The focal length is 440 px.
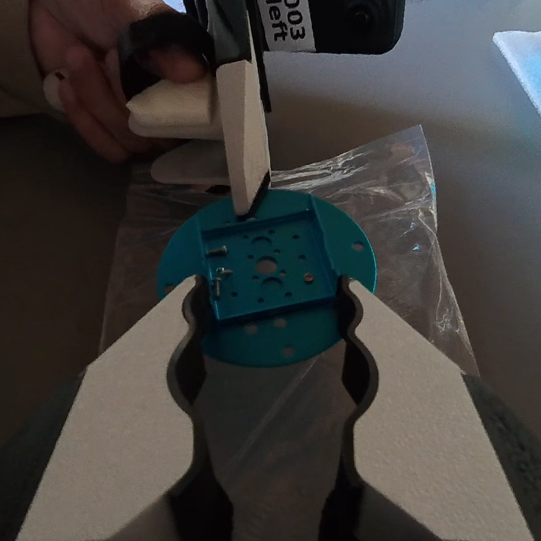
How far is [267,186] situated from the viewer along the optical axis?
0.188 m

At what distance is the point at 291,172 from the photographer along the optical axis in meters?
0.281

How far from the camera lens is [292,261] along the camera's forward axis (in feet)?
0.529

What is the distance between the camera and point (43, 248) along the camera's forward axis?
247mm

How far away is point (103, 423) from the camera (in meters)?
0.079

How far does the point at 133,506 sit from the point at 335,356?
0.151m

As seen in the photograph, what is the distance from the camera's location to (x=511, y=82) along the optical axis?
33.8 centimetres

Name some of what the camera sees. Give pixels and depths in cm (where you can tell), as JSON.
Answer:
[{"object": "square blue bracket", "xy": [271, 274], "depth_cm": 15.9}, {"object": "clear plastic bag", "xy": [391, 257]}, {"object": "round blue metal plate", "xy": [268, 340], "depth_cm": 14.4}]

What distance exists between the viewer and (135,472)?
2.72 inches

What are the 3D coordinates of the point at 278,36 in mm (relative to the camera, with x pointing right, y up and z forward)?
(6, 137, 286)

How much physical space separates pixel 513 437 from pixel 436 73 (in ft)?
1.092

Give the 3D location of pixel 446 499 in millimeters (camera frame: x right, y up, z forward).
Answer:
(27, -36, 63)

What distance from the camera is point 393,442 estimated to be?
0.242 feet
